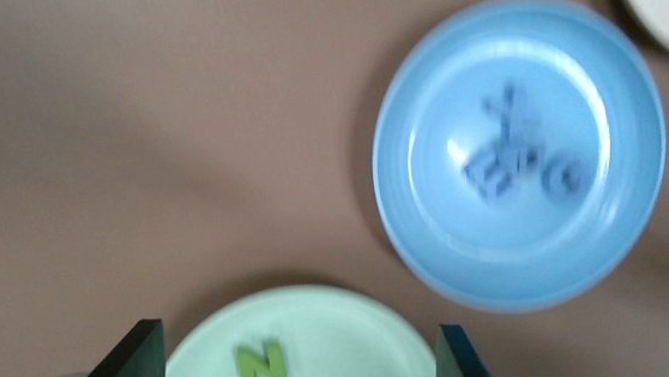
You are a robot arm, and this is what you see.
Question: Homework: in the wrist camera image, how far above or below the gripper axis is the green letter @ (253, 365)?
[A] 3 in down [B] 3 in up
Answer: [A]

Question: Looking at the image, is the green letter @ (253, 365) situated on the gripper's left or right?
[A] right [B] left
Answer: [B]

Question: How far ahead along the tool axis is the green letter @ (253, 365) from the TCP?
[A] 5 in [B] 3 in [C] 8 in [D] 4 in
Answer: [A]

